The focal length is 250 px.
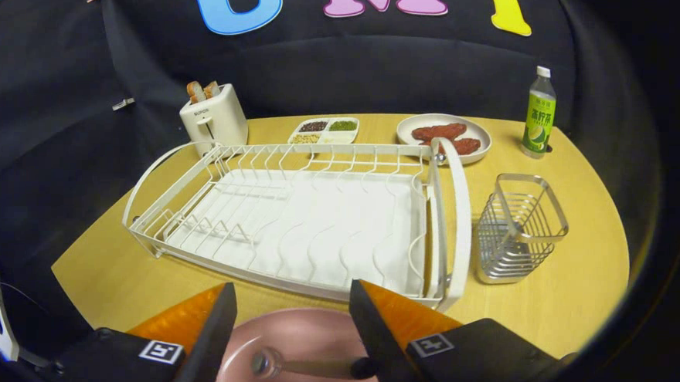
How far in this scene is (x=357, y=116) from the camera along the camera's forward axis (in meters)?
0.66

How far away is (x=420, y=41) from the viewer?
54.7 centimetres

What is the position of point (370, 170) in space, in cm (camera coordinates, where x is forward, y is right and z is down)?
(43.7, 5.4, -3.9)

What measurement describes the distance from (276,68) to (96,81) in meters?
0.70

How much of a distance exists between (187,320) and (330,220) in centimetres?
27.6

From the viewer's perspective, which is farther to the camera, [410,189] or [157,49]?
[157,49]

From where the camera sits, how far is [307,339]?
198 mm

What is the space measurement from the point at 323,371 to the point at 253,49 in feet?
2.73

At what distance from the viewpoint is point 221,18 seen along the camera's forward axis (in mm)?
528

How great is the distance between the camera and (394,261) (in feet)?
0.92

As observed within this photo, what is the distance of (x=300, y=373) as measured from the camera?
16.6 cm

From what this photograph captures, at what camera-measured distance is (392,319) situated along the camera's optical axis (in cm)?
9.9

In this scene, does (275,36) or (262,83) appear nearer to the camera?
(275,36)

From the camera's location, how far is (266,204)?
1.301 ft

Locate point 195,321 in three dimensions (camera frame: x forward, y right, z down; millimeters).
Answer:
(85, -60, 68)

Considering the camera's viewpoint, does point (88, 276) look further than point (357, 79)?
No

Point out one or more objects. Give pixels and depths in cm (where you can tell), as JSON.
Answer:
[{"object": "wire basket", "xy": [519, 225]}, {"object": "metal spoon", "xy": [305, 366], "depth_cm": 17.4}, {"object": "white dish rack", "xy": [461, 219], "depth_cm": 16.3}, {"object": "green-labelled bottle", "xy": [538, 113]}, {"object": "white toaster", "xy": [213, 119], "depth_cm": 47.5}]

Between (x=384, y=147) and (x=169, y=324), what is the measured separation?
34.9 centimetres
